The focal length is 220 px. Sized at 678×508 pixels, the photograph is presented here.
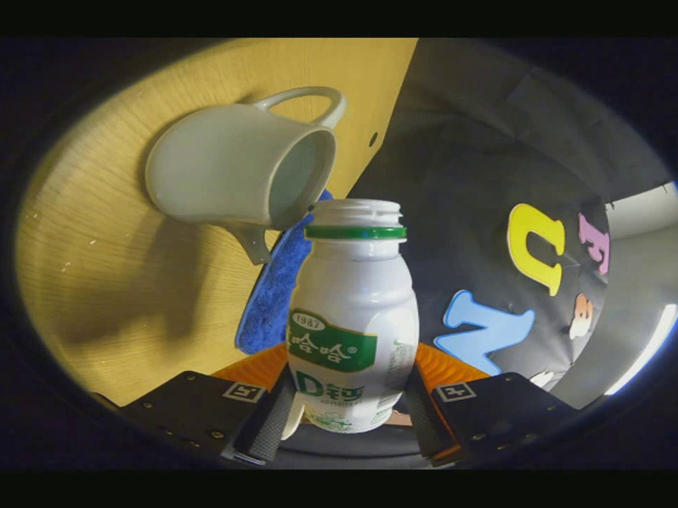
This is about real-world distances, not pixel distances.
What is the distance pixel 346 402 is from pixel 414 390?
3.7 centimetres

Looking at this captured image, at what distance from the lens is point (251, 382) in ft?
0.254

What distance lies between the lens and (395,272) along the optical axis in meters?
0.083

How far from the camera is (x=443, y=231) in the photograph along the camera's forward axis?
536mm

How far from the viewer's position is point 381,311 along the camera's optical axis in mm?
76

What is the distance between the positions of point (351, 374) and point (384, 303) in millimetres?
38

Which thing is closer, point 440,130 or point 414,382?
point 414,382

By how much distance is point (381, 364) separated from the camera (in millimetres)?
79

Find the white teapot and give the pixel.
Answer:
[238, 173]

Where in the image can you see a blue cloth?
(270, 296)

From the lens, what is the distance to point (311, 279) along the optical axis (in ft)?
0.276

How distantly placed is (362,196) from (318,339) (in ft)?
1.829

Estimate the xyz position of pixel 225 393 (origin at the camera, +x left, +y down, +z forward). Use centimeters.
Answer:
(4.7, 6.3, 5.8)

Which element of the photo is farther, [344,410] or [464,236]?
[464,236]

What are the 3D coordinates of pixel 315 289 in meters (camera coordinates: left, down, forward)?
(0.009, 0.015, 0.082)

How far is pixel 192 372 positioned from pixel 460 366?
141 mm

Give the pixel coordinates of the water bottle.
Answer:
[351, 331]

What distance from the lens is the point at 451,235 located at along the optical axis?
1.739 ft

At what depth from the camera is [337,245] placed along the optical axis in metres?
0.081
